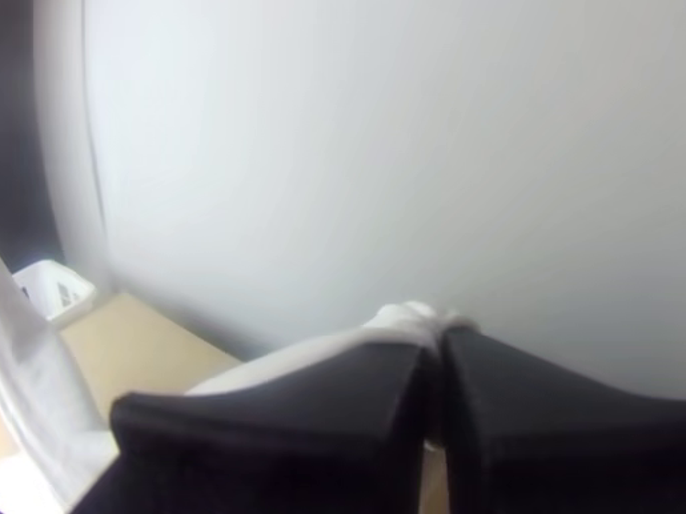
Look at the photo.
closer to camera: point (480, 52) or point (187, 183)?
point (480, 52)
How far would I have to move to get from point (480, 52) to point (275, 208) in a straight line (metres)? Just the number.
0.395
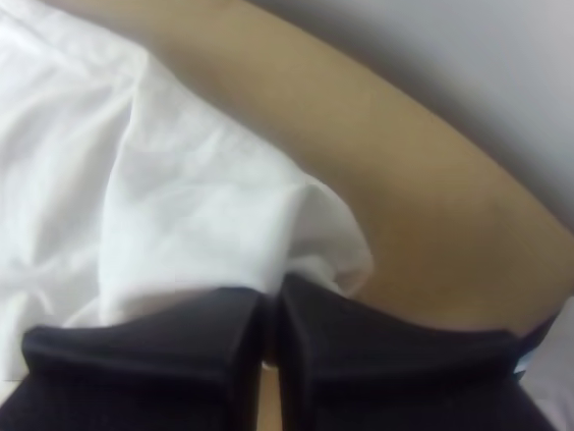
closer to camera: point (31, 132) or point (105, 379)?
point (105, 379)
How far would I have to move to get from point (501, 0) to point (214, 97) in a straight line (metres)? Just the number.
0.270
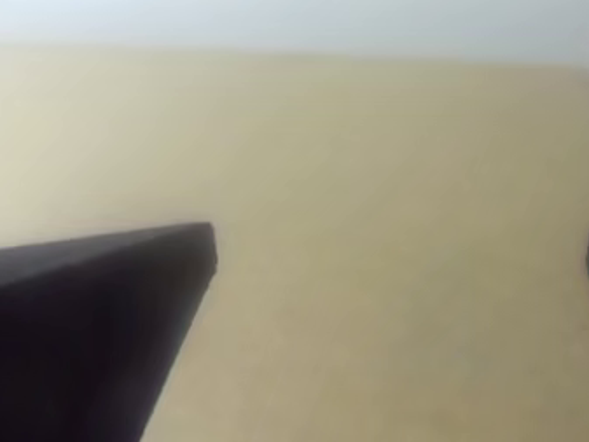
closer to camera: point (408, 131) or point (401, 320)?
point (401, 320)
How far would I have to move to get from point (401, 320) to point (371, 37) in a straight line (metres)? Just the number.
0.505
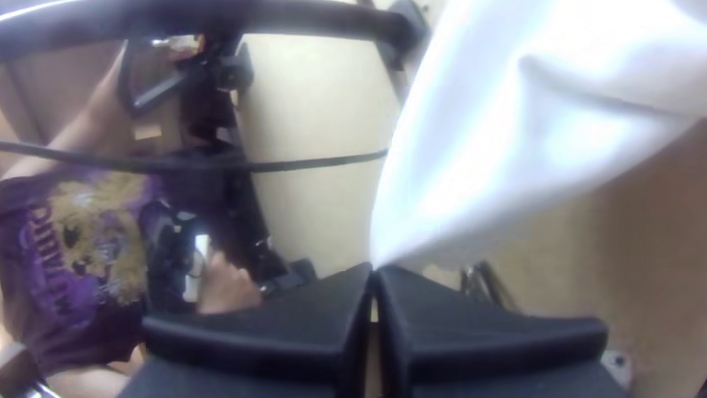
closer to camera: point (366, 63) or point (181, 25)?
point (181, 25)
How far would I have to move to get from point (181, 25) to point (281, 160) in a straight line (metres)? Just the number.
0.335
